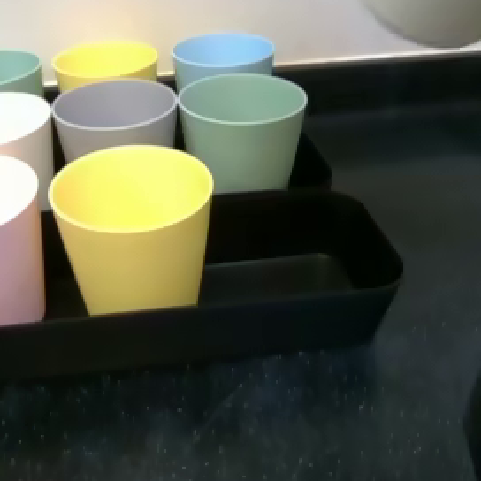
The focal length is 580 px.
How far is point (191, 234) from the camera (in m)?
0.248
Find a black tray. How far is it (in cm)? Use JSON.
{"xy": [305, 266], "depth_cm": 33.6}
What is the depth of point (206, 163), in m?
0.331
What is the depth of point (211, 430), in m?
0.256
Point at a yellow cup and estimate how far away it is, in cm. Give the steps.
Location: (131, 191)
Endpoints: (126, 145), (143, 309)
Span in the image = √((143 - 126)² + (309 - 145)²) = 165 px
Physical span ≈ 8.3 cm
Depth = focal length × physical span / span in the image = 580 × 8.3 / 165 = 29.2 cm
